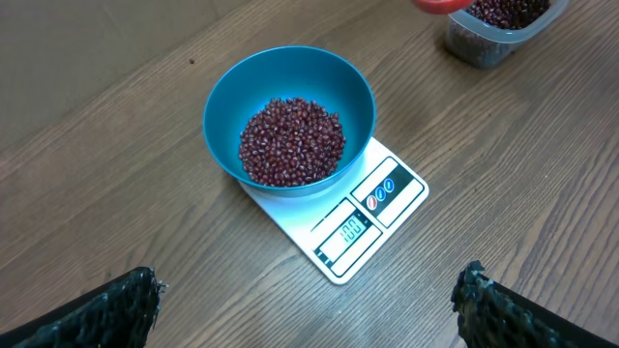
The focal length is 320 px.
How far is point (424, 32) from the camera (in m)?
0.476
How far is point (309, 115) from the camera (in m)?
0.359
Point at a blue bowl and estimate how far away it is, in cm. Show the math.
Pixel: (288, 72)
Endpoints: (237, 178), (341, 57)
Span in pixels = √((341 − 237)² + (178 − 57)²) = 160 px
Real span ≈ 16.5 cm
Distance = focal length × real span ÷ span in pixels = 320 × 16.5 ÷ 160 = 33.0 cm
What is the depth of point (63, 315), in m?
0.064
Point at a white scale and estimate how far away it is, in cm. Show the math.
Pixel: (338, 221)
Endpoints: (289, 236), (381, 145)
Span in pixels = √((381 − 289)² + (236 − 145)²) = 129 px
Real span ≈ 14.9 cm
Distance = focal length × real span ÷ span in pixels = 320 × 14.9 ÷ 129 = 37.0 cm
